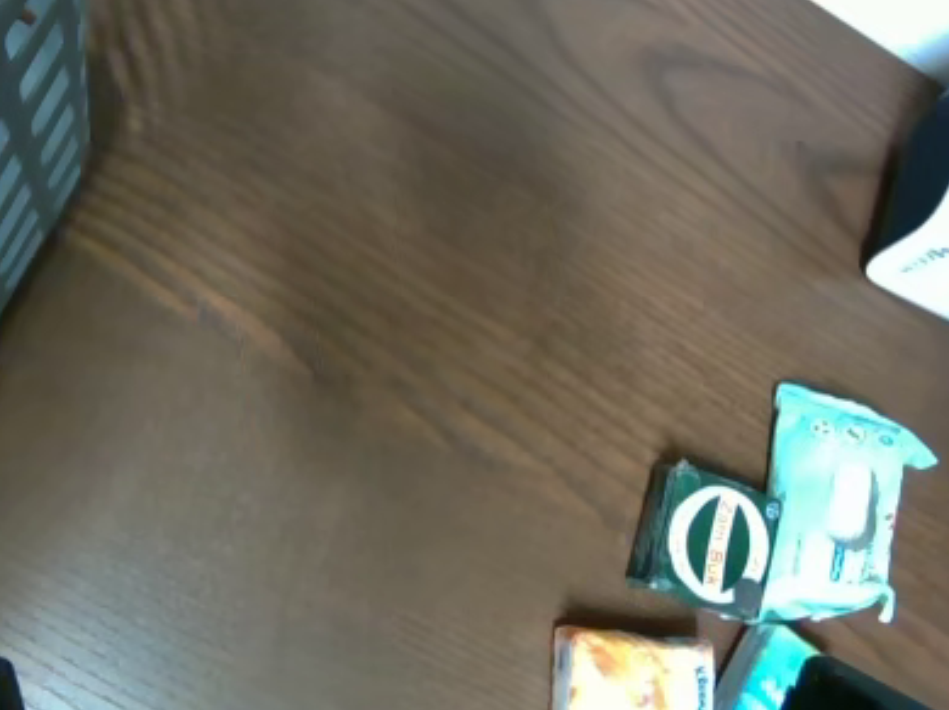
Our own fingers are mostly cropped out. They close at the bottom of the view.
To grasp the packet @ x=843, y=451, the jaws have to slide right.
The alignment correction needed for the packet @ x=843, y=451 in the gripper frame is 9 inches to the right and 5 inches down.
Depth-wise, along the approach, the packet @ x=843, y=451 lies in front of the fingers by 11 inches.
